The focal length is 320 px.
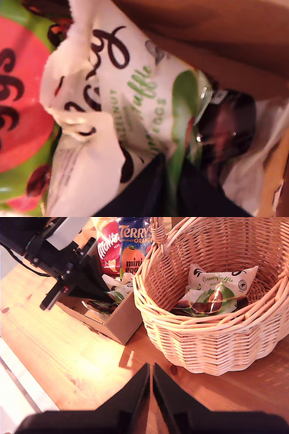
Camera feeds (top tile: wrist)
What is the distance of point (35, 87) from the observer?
0.132m

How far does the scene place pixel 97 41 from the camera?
0.383ft

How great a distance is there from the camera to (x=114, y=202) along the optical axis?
94 millimetres

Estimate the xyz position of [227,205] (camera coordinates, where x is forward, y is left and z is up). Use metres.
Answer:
(0.089, -0.023, -0.027)

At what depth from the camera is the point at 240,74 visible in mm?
164

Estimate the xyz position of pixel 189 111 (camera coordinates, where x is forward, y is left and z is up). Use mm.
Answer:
(113, -16, -1)

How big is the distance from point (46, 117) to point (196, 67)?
79 mm

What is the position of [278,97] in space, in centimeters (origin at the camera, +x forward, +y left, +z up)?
(15.9, -6.8, 0.6)

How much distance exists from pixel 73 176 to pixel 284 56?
0.335 ft

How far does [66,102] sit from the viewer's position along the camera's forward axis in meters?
0.121

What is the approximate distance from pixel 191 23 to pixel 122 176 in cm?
7.2

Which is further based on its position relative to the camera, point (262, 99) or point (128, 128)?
point (262, 99)

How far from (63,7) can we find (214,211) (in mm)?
132

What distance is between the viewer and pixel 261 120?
14.1 centimetres

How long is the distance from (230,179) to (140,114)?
0.049m

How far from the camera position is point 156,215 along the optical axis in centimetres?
10.5

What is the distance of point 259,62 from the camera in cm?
15.9

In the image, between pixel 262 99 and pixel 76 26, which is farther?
pixel 262 99

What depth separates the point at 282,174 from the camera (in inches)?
6.29
